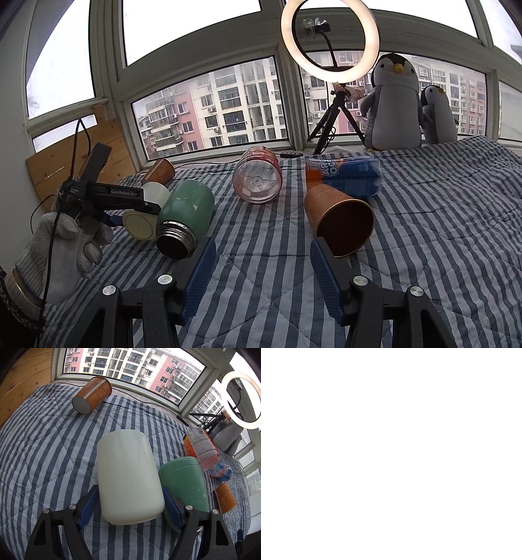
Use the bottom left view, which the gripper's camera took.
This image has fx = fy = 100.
The cream white cup seen at [129, 473] is roughly 6 centimeters across.
Ranking the green flask seen at [184, 483] and the orange patterned cup seen at [93, 395] by depth, the farther comes out as the orange patterned cup.
From the viewpoint of this photo, the cream white cup seen at [129, 473] is 8 centimeters away.
